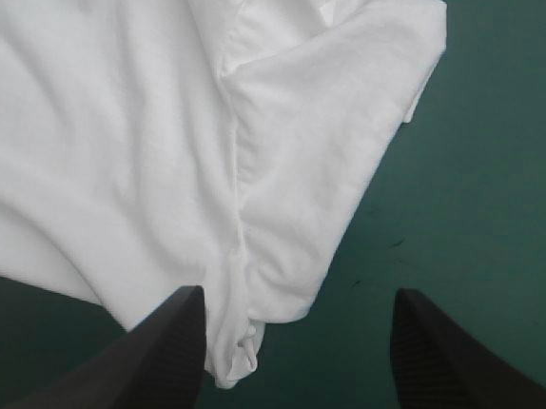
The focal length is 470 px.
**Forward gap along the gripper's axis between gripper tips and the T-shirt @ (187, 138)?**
14.7 cm

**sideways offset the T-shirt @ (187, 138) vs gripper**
left: 5.9 cm

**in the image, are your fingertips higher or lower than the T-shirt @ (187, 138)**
lower

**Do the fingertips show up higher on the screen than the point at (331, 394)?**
yes

